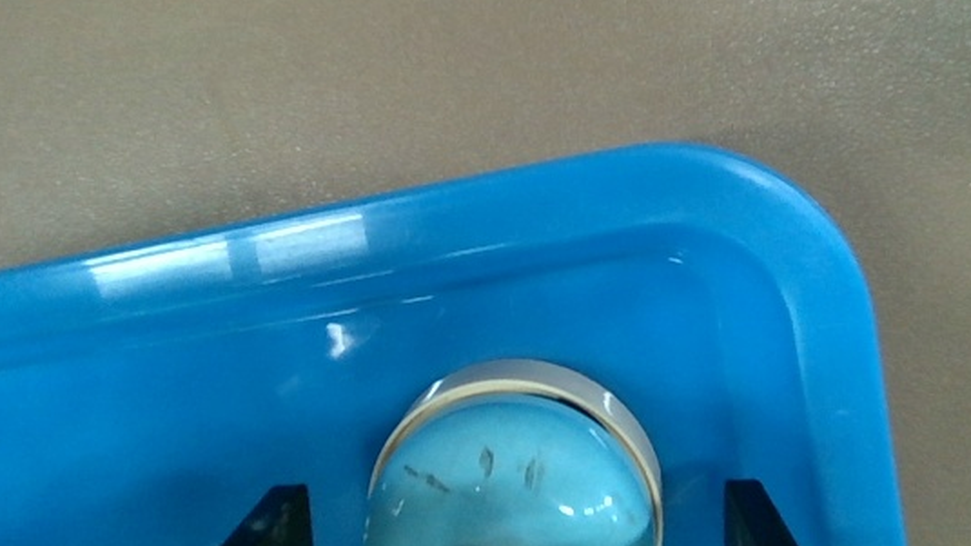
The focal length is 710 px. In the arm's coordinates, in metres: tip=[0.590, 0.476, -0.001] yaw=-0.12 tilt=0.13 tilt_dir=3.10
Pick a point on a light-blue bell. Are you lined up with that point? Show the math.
Light-blue bell: pixel (516, 516)
Spot straight below the gripper: (517, 494)
Gap right in the image ≈ 0.008 m
Gap up in the image ≈ 0.016 m, ignoring height (the point only appears below the landing spot because of the viewpoint)
Image right, in the arm's axes = (cos(yaw), sin(yaw)) = (cos(-0.12), sin(-0.12)) = (0.993, -0.120)
Image up, in the arm's axes = (-sin(yaw), cos(yaw)) = (0.120, 0.993)
Move = gap right · image right + gap up · image up = 0.008 · (0.993, -0.120) + 0.016 · (0.120, 0.993) = (0.010, 0.015) m
Goal = tip + move = (0.590, 0.476) + (0.010, 0.015) = (0.600, 0.491) m
Distance to move = √(0.010² + 0.015²) = 0.018 m
Lined up (within 0.02 m)? 0.018 < 0.02, so yes
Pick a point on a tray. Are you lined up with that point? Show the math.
Tray: pixel (521, 211)
Spot straight below the gripper: (517, 494)
Gap right in the image ≈ 0.009 m
Gap up in the image ≈ 0.070 m
Image right, in the arm's axes = (cos(yaw), sin(yaw)) = (cos(-0.12), sin(-0.12)) = (0.993, -0.120)
Image up, in the arm's axes = (-sin(yaw), cos(yaw)) = (0.120, 0.993)
Move = gap right · image right + gap up · image up = 0.009 · (0.993, -0.120) + 0.070 · (0.120, 0.993) = (0.017, 0.068) m
Goal = tip + move = (0.590, 0.476) + (0.017, 0.068) = (0.607, 0.544) m
Distance to move = √(0.017² + 0.068²) = 0.070 m
Lined up (within 0.02 m)? 0.070 ≥ 0.02, so no
